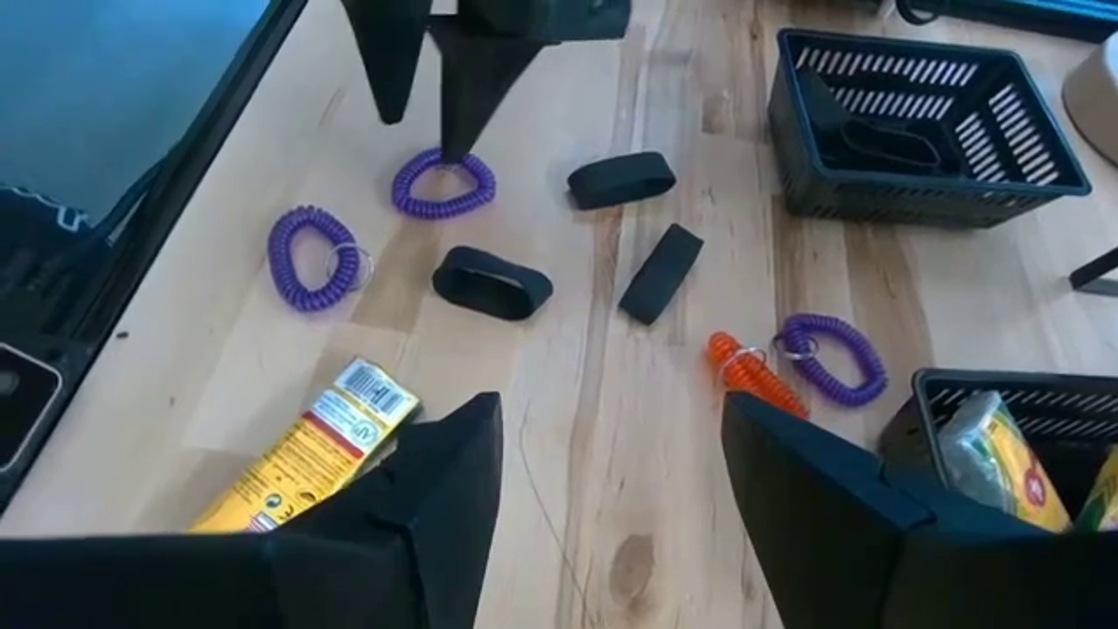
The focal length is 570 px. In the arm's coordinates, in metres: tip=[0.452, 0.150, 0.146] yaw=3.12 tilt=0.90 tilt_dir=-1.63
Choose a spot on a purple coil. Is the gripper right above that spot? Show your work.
Purple coil: pixel (308, 299)
Spot straight below the gripper: (574, 541)
Gap right in the image ≈ -0.127 m
Gap up in the image ≈ 0.101 m
Image right, in the arm's axes = (cos(yaw), sin(yaw)) = (cos(3.12), sin(3.12)) = (-1.000, 0.022)
Image up, in the arm's axes = (-sin(yaw), cos(yaw)) = (-0.022, -1.000)
Move = gap right × image right + gap up × image up = -0.127 × (-1.000, 0.022) + 0.101 × (-0.022, -1.000) = (0.125, -0.104) m
Target = tip + move = (0.452, 0.150) + (0.125, -0.104) = (0.577, 0.046) m
Distance to move = √(0.125² + (-0.104)²) = 0.163 m
Lined up (within 0.02 m)? 0.163 ≥ 0.02, so no
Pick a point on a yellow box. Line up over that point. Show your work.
Yellow box: pixel (308, 465)
Spot straight below the gripper: (574, 541)
Gap right in the image ≈ -0.108 m
Gap up in the image ≈ 0.023 m
Image right, in the arm's axes = (cos(yaw), sin(yaw)) = (cos(3.12), sin(3.12)) = (-1.000, 0.022)
Image up, in the arm's axes = (-sin(yaw), cos(yaw)) = (-0.022, -1.000)
Move = gap right × image right + gap up × image up = -0.108 × (-1.000, 0.022) + 0.023 × (-0.022, -1.000) = (0.107, -0.025) m
Target = tip + move = (0.452, 0.150) + (0.107, -0.025) = (0.559, 0.125) m
Distance to move = √(0.107² + (-0.025)²) = 0.110 m
Already lined up (within 0.02 m)? 0.110 ≥ 0.02, so no
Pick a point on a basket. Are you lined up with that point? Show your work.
Basket: pixel (952, 93)
Spot straight below the gripper: (574, 541)
Gap right in the image ≈ 0.242 m
Gap up in the image ≈ 0.270 m
Image right, in the arm's axes = (cos(yaw), sin(yaw)) = (cos(3.12), sin(3.12)) = (-1.000, 0.022)
Image up, in the arm's axes = (-sin(yaw), cos(yaw)) = (-0.022, -1.000)
Move = gap right × image right + gap up × image up = 0.242 × (-1.000, 0.022) + 0.270 × (-0.022, -1.000) = (-0.248, -0.265) m
Target = tip + move = (0.452, 0.150) + (-0.248, -0.265) = (0.204, -0.115) m
Distance to move = √((-0.248)² + (-0.265)²) = 0.363 m
Lined up (within 0.02 m)? 0.363 ≥ 0.02, so no
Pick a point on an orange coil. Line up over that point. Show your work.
Orange coil: pixel (746, 376)
Spot straight below the gripper: (574, 541)
Gap right in the image ≈ 0.081 m
Gap up in the image ≈ 0.074 m
Image right, in the arm's axes = (cos(yaw), sin(yaw)) = (cos(3.12), sin(3.12)) = (-1.000, 0.022)
Image up, in the arm's axes = (-sin(yaw), cos(yaw)) = (-0.022, -1.000)
Move = gap right × image right + gap up × image up = 0.081 × (-1.000, 0.022) + 0.074 × (-0.022, -1.000) = (-0.083, -0.072) m
Target = tip + move = (0.452, 0.150) + (-0.083, -0.072) = (0.369, 0.078) m
Distance to move = √((-0.083)² + (-0.072)²) = 0.110 m
Already lined up (within 0.02 m)? 0.110 ≥ 0.02, so no
